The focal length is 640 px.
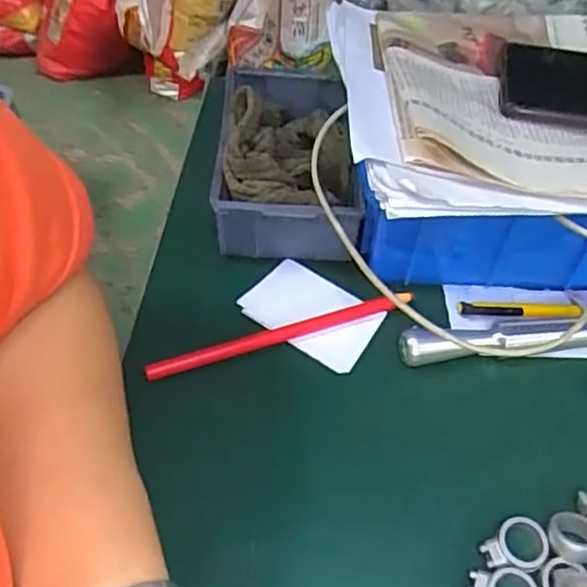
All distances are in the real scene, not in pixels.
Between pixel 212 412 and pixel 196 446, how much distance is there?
0.070ft

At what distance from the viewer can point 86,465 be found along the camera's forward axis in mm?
253

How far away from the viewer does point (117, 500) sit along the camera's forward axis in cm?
24.7

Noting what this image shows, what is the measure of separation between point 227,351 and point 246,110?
16.0 centimetres

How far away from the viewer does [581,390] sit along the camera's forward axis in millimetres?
381

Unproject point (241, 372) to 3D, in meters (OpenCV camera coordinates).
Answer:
(-0.030, 0.047, 0.386)

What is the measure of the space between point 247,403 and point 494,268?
0.599 feet

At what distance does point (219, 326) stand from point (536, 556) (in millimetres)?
220

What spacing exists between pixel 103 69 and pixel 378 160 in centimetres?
190.4

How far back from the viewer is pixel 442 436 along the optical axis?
36.2 centimetres

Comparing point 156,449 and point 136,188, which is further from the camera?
point 136,188

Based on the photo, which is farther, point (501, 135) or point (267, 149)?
point (267, 149)

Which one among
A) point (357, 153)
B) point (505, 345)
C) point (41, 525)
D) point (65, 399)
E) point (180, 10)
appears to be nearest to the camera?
point (41, 525)

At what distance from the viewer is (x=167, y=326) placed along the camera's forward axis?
393 mm

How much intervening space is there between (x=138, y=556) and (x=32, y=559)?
0.114 feet

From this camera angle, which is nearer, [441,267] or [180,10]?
[441,267]

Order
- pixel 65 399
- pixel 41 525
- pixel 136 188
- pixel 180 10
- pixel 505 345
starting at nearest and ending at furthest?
pixel 41 525, pixel 65 399, pixel 505 345, pixel 136 188, pixel 180 10

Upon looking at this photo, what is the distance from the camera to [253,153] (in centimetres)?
40.4

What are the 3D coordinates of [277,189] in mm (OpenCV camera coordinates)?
(-9, -63, 396)

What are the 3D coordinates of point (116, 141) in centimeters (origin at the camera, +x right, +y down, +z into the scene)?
(-47.9, -41.4, 181.8)

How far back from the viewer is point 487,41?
43.1cm

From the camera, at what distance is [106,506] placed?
0.243 m

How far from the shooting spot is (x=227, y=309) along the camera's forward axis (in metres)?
0.411
